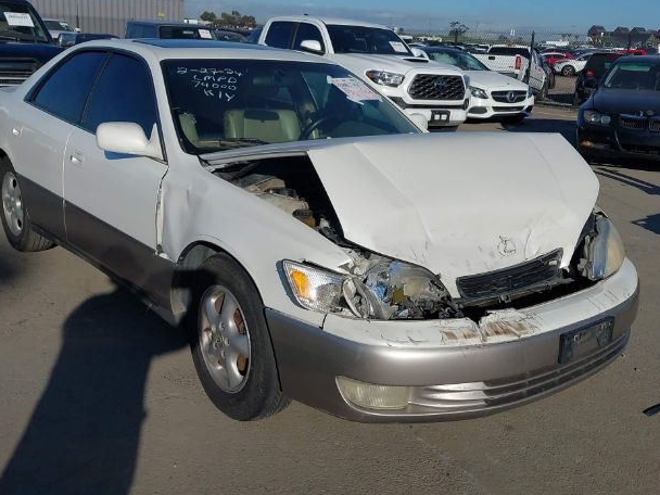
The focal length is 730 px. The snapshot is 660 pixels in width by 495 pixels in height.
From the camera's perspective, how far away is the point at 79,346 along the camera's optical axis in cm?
404

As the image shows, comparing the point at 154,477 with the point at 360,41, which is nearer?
the point at 154,477

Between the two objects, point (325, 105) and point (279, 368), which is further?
point (325, 105)

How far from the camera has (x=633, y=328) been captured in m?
4.48

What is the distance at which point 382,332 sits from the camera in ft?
8.88

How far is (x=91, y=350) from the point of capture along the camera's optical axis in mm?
4005

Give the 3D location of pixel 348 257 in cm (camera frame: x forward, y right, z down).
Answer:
(285, 7, 4)

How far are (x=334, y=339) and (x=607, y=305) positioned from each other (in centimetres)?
127

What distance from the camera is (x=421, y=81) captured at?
443 inches

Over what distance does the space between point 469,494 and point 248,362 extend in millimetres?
1052

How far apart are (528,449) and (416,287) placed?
930mm

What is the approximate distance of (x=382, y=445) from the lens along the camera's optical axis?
3215mm

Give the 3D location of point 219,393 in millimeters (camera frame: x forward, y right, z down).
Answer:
(3344, -490, 650)

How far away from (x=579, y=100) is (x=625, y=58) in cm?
815

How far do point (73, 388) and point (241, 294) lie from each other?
1.13 m

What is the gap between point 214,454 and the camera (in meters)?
3.10

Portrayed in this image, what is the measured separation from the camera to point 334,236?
9.98 feet

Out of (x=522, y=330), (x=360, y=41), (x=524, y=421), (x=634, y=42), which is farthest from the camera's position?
(x=634, y=42)

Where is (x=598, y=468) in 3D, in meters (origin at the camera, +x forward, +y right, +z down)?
(3.06, 1.12, 0.92)

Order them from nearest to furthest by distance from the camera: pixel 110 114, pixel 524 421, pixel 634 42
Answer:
pixel 524 421 → pixel 110 114 → pixel 634 42

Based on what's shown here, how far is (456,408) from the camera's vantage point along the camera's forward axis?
9.20 feet

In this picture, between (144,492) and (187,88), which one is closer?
(144,492)

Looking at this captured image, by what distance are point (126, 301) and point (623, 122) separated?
7255 mm
